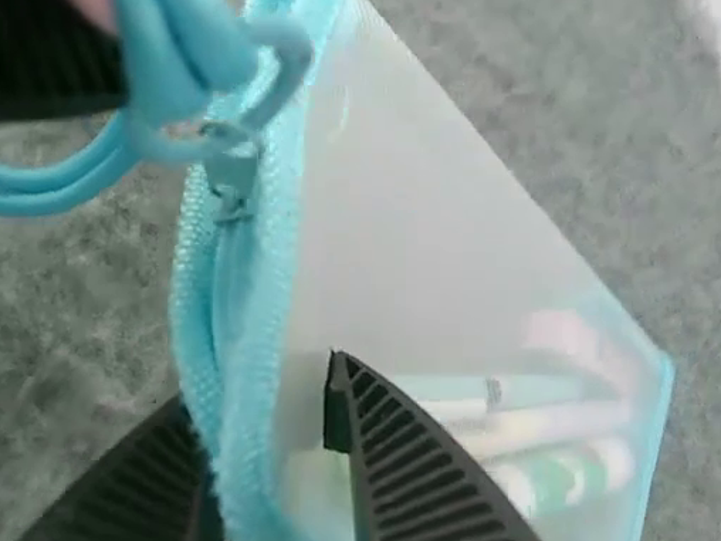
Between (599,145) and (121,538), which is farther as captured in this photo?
(599,145)

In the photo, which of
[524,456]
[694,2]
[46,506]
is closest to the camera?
[46,506]

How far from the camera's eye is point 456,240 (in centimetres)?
21.1

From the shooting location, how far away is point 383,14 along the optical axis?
0.852ft

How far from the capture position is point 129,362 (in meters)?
0.18

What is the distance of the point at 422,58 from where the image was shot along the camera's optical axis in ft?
0.86

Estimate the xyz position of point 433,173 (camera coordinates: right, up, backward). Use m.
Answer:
(0.024, 0.032, -0.215)

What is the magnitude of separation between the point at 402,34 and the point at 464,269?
0.358ft

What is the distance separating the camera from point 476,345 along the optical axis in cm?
20.3

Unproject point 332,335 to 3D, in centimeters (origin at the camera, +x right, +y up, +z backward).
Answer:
(-0.7, -1.8, -17.2)

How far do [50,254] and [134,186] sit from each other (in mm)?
32

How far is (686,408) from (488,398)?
123mm

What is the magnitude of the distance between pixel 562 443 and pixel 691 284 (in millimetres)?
131

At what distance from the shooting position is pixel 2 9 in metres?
0.08

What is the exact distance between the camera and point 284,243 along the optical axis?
0.12 metres

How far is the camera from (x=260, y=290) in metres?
0.12

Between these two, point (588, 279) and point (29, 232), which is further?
point (588, 279)

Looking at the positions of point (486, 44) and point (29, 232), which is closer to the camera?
point (29, 232)

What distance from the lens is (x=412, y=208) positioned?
0.20 m

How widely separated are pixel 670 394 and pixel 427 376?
139 mm

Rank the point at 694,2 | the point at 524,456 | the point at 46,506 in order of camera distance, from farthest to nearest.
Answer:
the point at 694,2
the point at 524,456
the point at 46,506

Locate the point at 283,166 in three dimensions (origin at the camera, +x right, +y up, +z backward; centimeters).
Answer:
(-1.6, 2.1, -12.9)

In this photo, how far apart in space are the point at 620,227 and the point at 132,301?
211 mm
